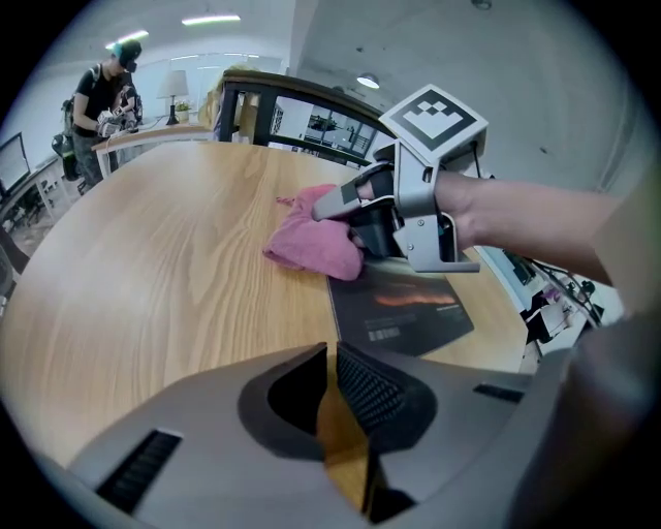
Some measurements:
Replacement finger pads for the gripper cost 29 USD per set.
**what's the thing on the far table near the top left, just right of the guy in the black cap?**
It's a table lamp with a light-coloured shade.

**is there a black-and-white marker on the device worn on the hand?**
Yes, there's a black-and-white square marker on top of it.

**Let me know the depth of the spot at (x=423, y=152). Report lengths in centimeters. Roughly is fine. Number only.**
9

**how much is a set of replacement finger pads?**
29 USD

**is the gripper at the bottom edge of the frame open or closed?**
It looks closed or nearly closed, with the jaw tips almost together.

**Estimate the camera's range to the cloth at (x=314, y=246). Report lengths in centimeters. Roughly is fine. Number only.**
14

